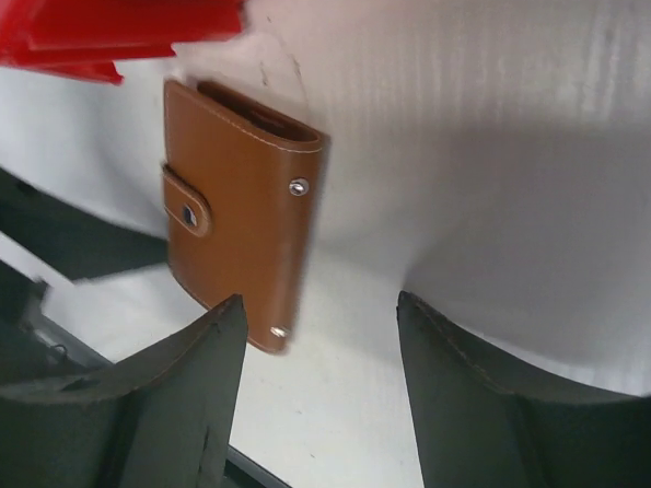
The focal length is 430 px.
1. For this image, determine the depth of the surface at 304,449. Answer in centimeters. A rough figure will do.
24 cm.
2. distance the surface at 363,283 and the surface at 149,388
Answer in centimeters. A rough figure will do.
11 cm.
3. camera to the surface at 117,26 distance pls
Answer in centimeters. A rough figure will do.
12 cm.
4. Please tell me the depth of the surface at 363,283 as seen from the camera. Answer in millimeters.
172 mm.
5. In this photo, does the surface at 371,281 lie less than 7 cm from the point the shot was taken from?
No.
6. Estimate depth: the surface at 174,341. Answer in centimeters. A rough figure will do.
10 cm.
